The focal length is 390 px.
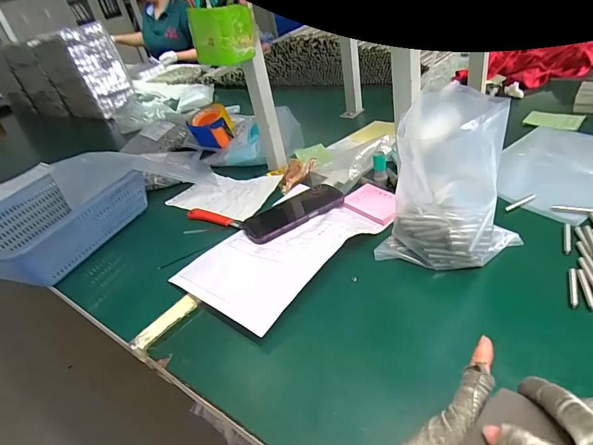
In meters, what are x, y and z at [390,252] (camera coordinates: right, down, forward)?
(0.132, 0.042, 0.531)

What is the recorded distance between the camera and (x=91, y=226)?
69.6cm

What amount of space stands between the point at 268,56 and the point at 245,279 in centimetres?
112.9

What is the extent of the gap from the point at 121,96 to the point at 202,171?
1.077 meters

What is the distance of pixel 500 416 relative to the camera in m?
0.258

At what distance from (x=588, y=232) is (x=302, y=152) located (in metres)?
0.555

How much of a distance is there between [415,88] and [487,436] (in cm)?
45.0

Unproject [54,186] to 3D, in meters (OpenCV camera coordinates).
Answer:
(-0.511, -0.075, 0.844)

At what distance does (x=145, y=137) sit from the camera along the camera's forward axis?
113.1 centimetres

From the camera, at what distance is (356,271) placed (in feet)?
1.690

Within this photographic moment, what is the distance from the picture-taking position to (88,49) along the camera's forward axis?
160.6 centimetres

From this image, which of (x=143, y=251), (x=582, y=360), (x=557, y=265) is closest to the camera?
(x=582, y=360)

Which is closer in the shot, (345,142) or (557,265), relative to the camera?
(557,265)

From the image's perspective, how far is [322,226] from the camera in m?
0.592

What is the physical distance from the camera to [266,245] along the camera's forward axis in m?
0.604

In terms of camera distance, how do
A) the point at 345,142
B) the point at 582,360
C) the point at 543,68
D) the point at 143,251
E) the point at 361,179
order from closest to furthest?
the point at 582,360 → the point at 361,179 → the point at 143,251 → the point at 345,142 → the point at 543,68

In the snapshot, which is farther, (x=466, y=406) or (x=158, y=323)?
(x=158, y=323)

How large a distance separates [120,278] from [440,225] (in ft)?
1.959

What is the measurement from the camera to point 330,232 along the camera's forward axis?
56.4 cm

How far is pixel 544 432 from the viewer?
0.235 meters

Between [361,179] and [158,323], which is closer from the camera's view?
[158,323]

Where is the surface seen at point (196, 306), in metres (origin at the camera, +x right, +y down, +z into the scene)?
(-0.136, 0.115, 0.536)

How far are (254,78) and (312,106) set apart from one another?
718 mm
